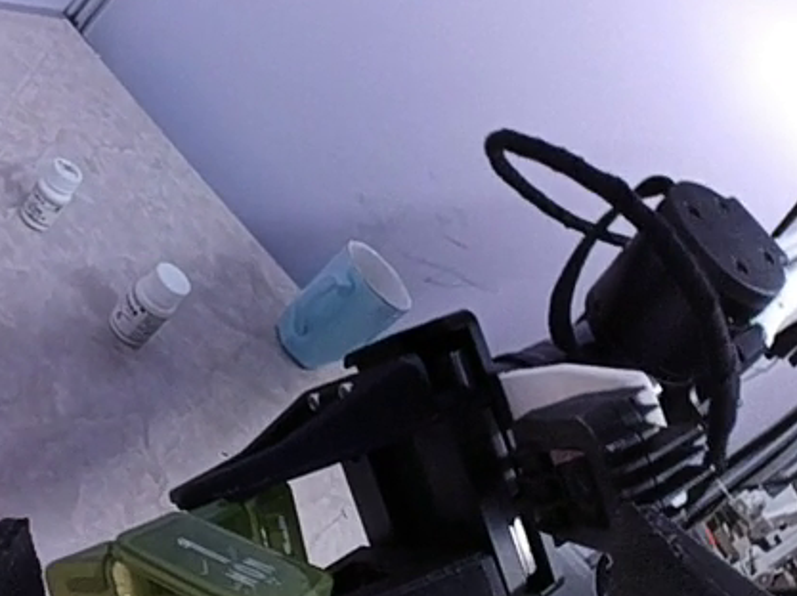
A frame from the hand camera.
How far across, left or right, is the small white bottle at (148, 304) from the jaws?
116 mm left

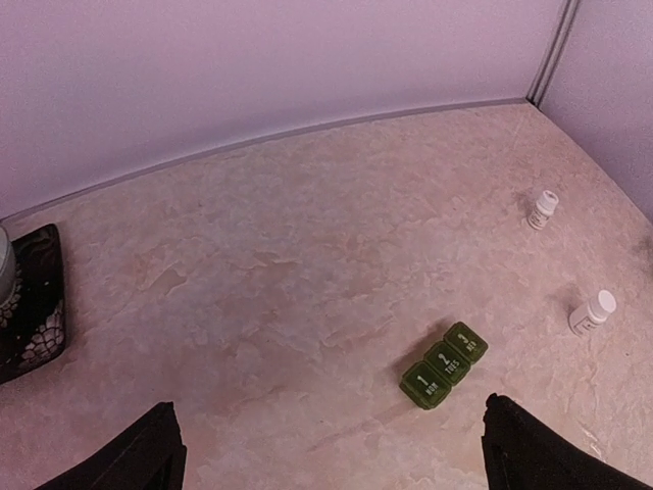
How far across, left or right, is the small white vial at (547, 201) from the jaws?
290 mm right

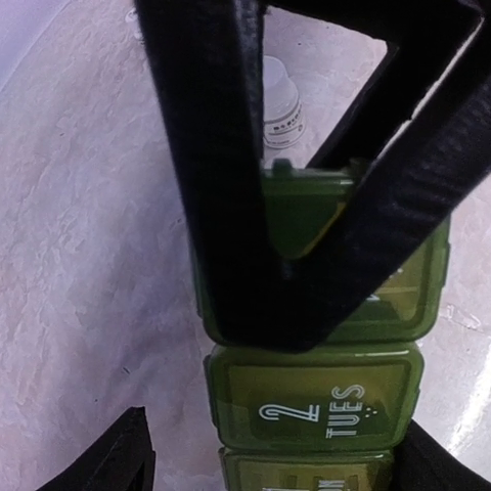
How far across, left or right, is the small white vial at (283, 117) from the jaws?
15 mm right

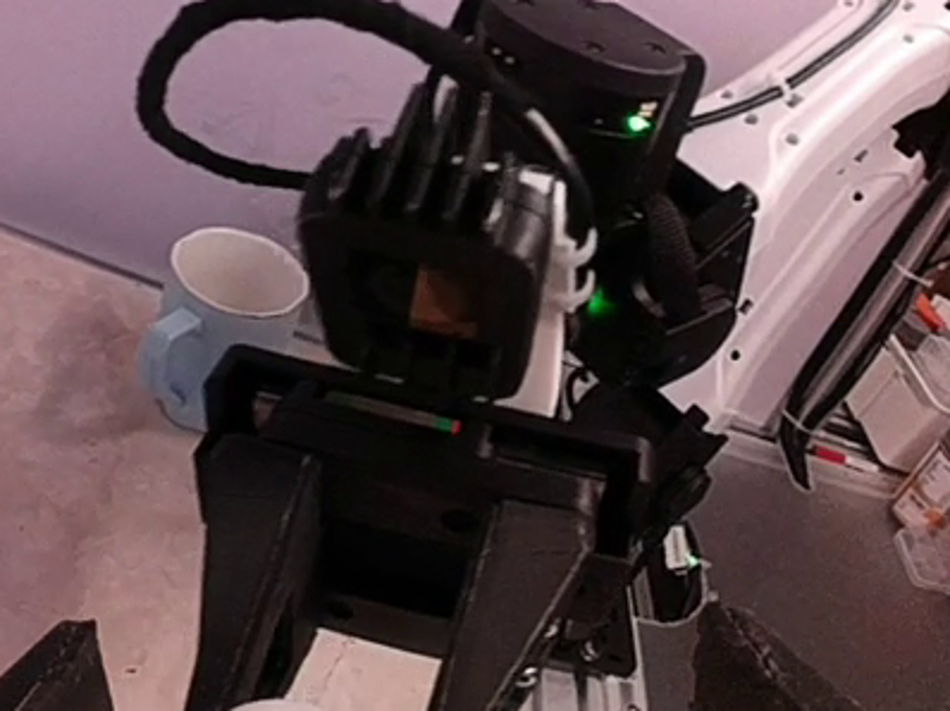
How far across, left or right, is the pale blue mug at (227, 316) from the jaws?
88 mm left

